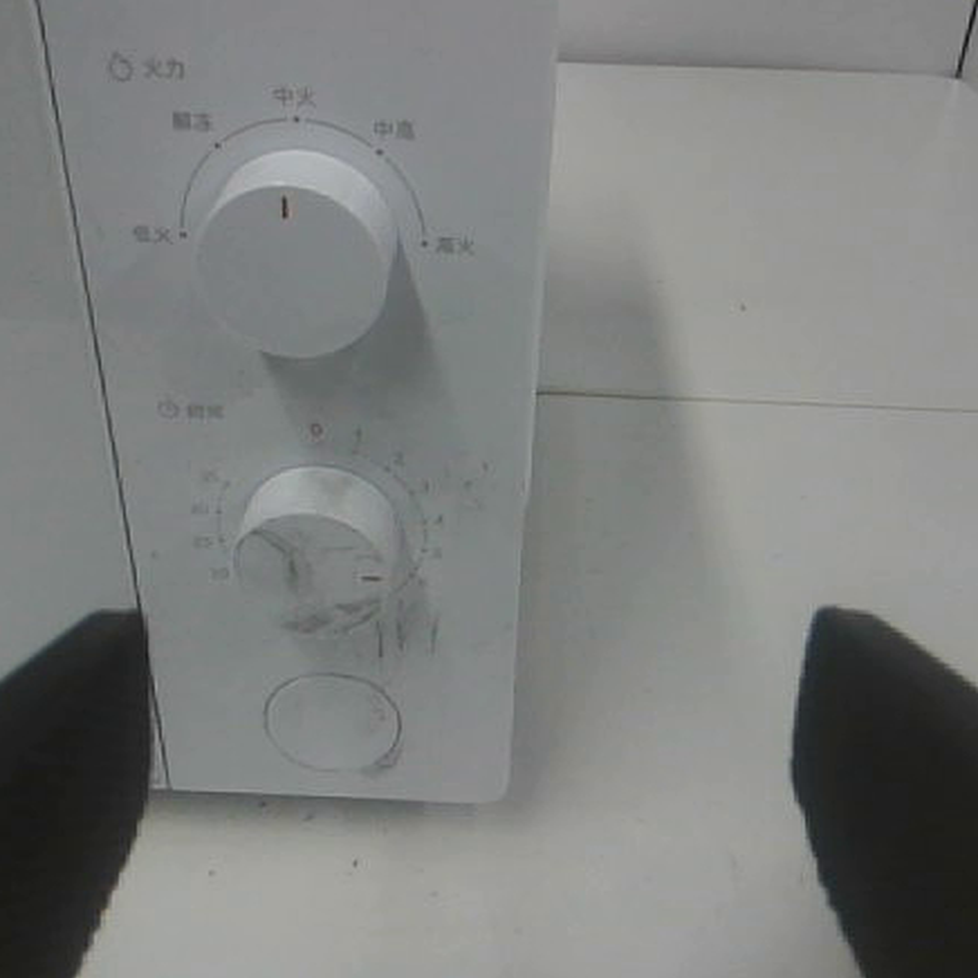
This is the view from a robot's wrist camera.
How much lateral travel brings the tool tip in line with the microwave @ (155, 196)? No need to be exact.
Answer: It's 6 cm left.
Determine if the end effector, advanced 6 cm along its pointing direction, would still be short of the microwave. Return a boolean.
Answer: True
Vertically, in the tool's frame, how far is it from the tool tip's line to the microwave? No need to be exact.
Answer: Moving 3 cm up aligns it.
